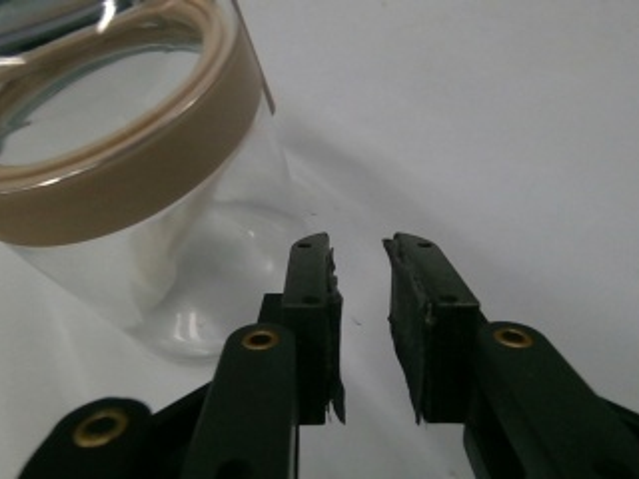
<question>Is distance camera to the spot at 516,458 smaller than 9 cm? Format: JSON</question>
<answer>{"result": true}</answer>
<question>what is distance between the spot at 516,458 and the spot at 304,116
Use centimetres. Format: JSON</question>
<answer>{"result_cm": 19}</answer>
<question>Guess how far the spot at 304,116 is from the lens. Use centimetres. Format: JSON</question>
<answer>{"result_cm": 22}</answer>
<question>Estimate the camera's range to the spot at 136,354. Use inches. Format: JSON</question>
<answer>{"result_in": 6}</answer>
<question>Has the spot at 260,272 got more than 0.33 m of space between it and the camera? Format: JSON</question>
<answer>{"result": false}</answer>
